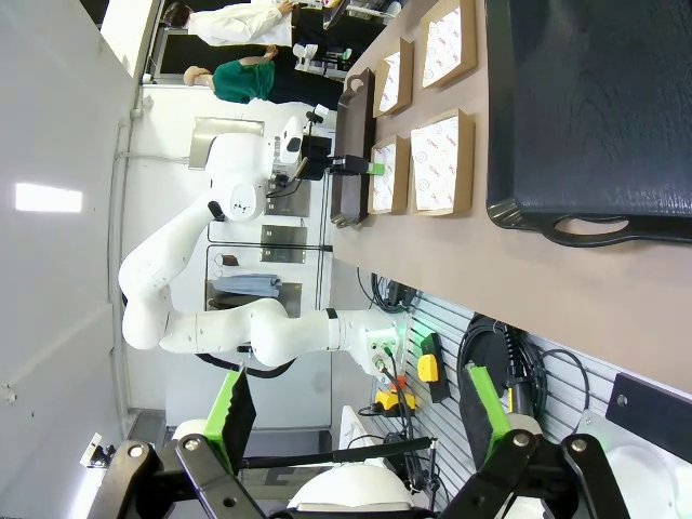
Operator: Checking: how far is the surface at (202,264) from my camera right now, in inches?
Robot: 161.9 inches
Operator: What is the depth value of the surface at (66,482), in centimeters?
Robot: 216.5 centimeters
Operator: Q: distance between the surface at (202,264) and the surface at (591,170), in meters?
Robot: 4.241 meters
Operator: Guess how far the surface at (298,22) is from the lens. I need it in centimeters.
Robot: 209.4 centimeters
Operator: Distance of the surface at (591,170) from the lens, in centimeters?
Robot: 29.8 centimeters
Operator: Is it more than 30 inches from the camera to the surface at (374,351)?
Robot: yes
